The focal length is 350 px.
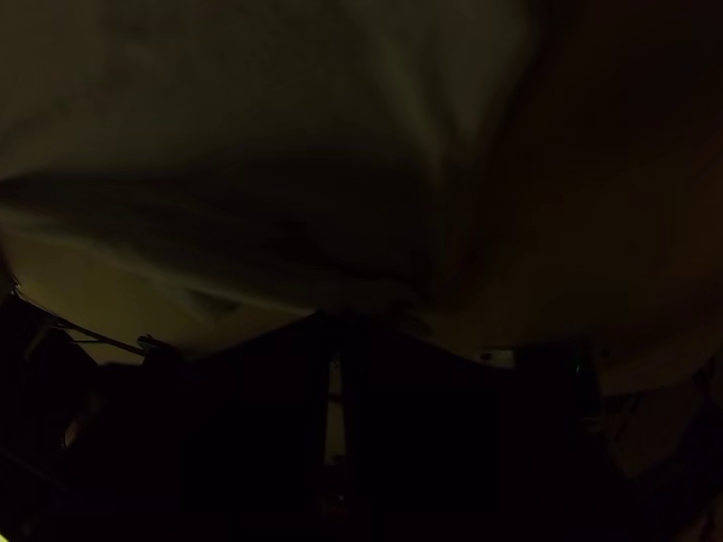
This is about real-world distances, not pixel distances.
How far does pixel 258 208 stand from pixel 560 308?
17.2cm

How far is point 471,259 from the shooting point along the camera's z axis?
0.512 ft

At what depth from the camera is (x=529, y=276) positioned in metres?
0.162

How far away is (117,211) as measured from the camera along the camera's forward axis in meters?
0.132

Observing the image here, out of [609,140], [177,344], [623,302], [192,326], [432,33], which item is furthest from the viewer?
[177,344]

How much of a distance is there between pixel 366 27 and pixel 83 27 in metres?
0.131

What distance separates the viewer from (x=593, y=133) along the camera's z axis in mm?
102

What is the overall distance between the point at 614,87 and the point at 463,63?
2.50 inches

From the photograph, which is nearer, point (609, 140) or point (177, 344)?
point (609, 140)

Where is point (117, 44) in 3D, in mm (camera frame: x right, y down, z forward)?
(-102, -92, 94)

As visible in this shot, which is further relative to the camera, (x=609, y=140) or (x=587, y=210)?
(x=587, y=210)

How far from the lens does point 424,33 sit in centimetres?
7.3

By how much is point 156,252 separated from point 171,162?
4.8 centimetres

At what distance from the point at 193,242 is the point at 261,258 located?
0.106 ft

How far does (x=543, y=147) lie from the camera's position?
111 millimetres

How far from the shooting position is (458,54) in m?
0.079

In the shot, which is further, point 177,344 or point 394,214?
point 177,344

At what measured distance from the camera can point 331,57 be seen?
0.097m

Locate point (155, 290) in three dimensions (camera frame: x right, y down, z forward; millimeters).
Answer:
(-143, 17, 211)

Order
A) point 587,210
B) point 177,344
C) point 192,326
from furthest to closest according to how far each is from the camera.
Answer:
point 177,344
point 192,326
point 587,210

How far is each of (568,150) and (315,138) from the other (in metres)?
0.099

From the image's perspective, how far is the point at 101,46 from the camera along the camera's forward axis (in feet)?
0.307

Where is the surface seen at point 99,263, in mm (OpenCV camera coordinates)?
(-206, 1, 217)
